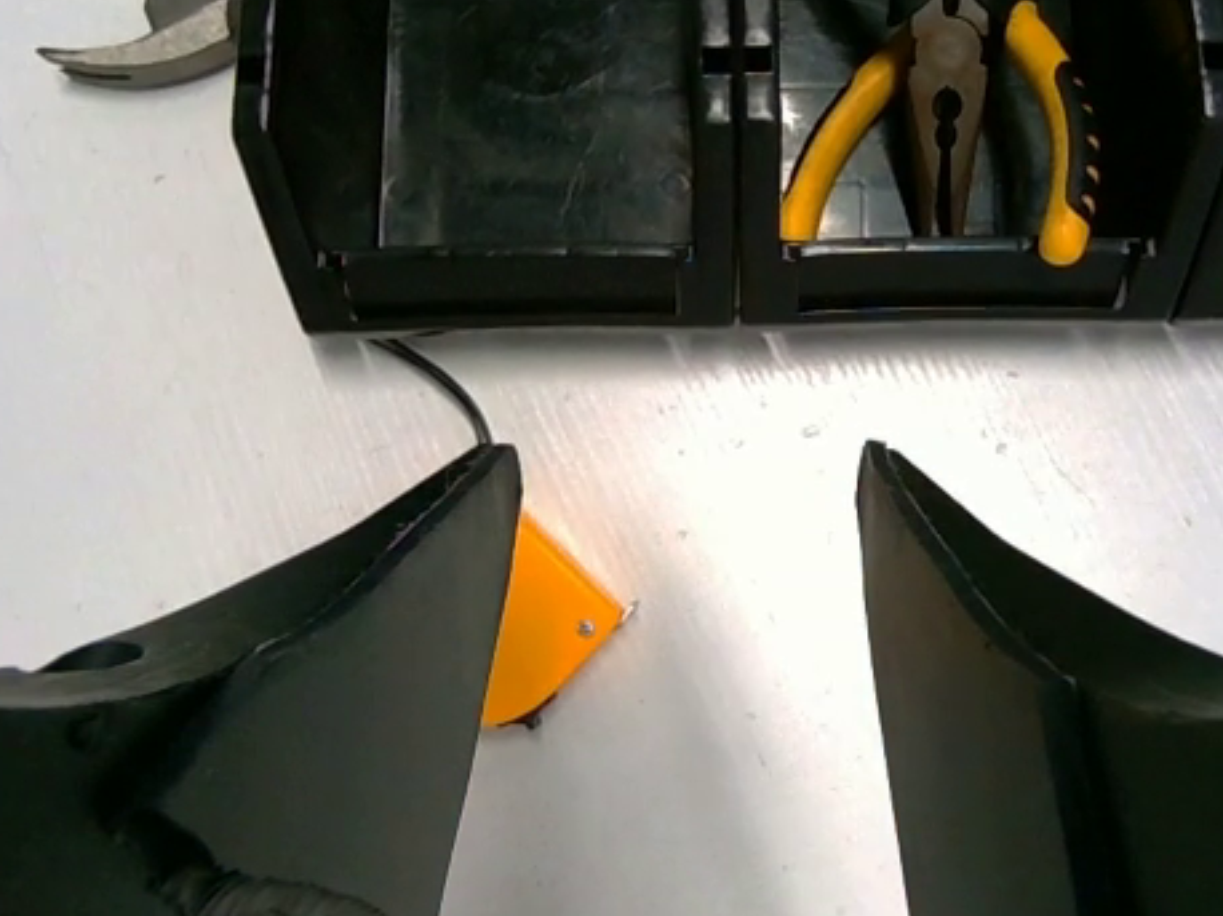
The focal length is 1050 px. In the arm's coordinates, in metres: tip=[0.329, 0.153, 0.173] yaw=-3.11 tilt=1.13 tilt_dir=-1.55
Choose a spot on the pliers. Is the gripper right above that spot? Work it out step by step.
Pliers: at (951, 9)
Spot straight below the gripper: (696, 547)
Error right in the picture ≈ 0.069 m
Error up in the picture ≈ 0.144 m
Picture right, in the arm's axes = (cos(yaw), sin(yaw)) = (cos(-3.11), sin(-3.11)) = (-1.000, -0.032)
Picture up, in the arm's axes = (-sin(yaw), cos(yaw)) = (0.032, -1.000)
Move = error right × picture right + error up × picture up = 0.069 × (-1.000, -0.032) + 0.144 × (0.032, -1.000) = (-0.064, -0.146) m
New position = tip + move = (0.329, 0.153) + (-0.064, -0.146) = (0.265, 0.007) m
Distance to move = √((-0.064)² + (-0.146)²) = 0.159 m
Lined up (within 0.02 m)? 0.159 ≥ 0.02, so no
